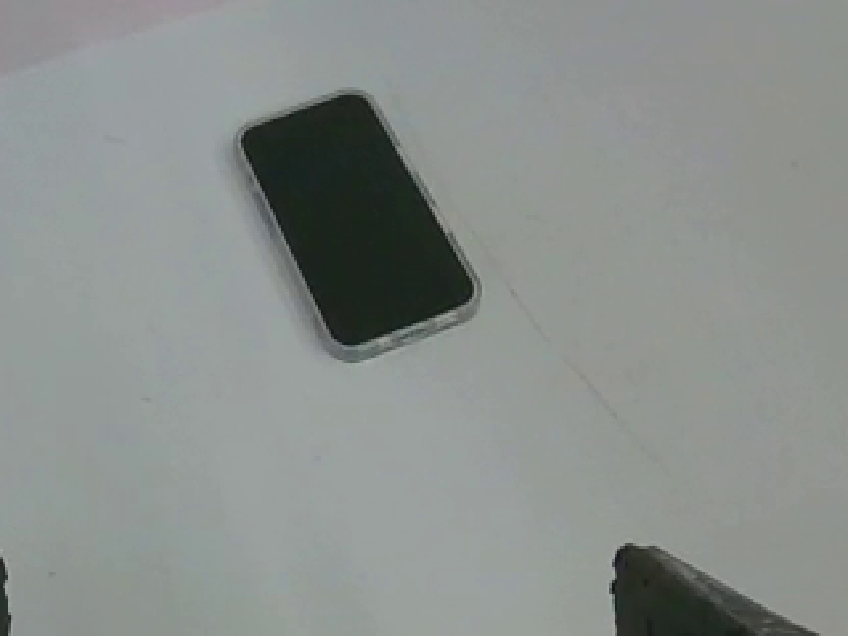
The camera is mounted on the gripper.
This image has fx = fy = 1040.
1. how wide would u say the thin-rimmed phone at (359,221) is
(in centimeters)
7.3cm
2. depth of the thin-rimmed phone at (359,221)
(in centimeters)
49.6cm
